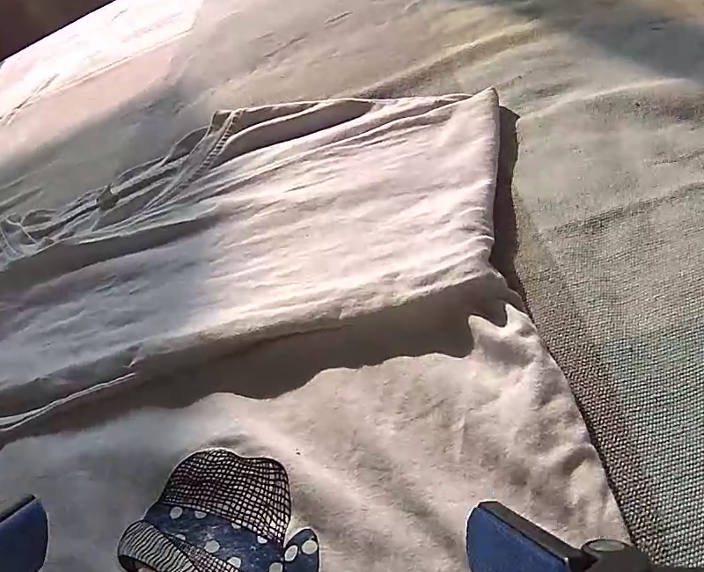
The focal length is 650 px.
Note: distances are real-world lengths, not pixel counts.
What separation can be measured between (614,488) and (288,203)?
20.5 cm

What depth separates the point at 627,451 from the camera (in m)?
0.173

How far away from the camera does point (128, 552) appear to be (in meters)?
0.195

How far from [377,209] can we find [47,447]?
0.176 meters

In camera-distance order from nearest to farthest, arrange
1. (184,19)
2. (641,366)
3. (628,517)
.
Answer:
(628,517) → (641,366) → (184,19)

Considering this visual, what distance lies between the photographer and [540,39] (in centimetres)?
39.3

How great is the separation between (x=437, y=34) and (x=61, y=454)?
0.367m

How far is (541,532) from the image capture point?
0.111 meters

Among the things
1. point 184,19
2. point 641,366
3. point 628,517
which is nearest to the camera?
point 628,517

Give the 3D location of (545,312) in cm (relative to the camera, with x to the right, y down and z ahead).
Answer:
(6.8, 0.8, 22.3)

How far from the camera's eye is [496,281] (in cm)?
22.4

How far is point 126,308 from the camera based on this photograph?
30.2cm

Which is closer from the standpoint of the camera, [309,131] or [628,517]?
[628,517]

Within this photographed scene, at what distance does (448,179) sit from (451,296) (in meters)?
0.086

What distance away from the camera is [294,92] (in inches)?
17.26

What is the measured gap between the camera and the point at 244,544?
18.6 cm

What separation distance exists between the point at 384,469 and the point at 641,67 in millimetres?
277

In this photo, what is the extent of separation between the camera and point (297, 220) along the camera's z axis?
302 mm

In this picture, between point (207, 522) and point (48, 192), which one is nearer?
point (207, 522)

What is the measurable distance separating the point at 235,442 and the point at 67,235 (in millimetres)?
249

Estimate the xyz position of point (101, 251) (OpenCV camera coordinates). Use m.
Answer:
(-0.140, -0.021, 0.351)

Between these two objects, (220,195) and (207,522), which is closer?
(207,522)

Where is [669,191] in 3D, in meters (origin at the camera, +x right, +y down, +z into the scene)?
(0.132, -0.041, 0.249)
